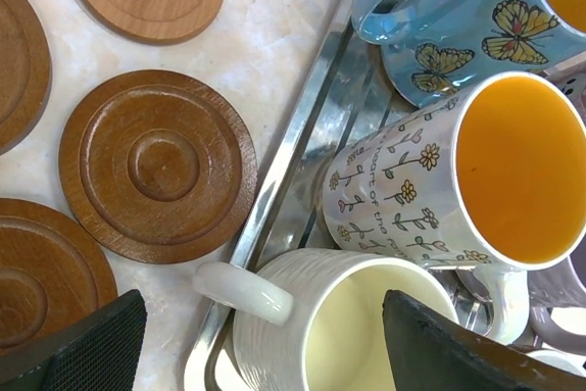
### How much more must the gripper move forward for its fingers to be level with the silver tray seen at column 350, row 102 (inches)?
approximately 7.4 in

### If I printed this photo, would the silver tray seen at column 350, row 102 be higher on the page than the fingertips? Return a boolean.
true

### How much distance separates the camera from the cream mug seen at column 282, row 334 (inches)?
approximately 7.8 in

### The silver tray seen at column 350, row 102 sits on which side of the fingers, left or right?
right

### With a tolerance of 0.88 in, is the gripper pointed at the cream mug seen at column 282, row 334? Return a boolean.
false

